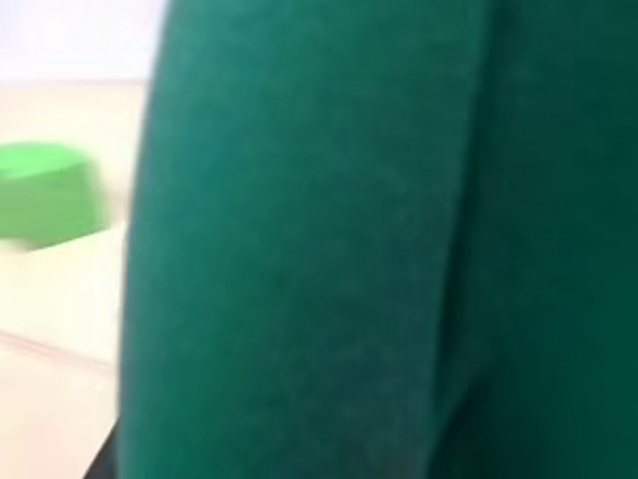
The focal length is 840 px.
In the real scene, the backpack at (368, 207) and the spot at (290, 67) are separated by 10 millimeters, point to point.
The distance between the lens and the backpack at (368, 207) is 52 millimeters.
From the lens, the spot at (383, 73) is about 51 millimeters away.
A straight line from the spot at (383, 73) to the spot at (422, 133) would be 4 millimeters long.
Relative to the camera, the spot at (422, 133) sits at a depth of 53 millimeters.
The distance between the camera and the spot at (217, 322) comes out to 52 millimeters.
The distance between the lens and the spot at (334, 162) is 52 millimeters.
The distance from the spot at (217, 322) to the spot at (360, 194) is 12 millimeters.
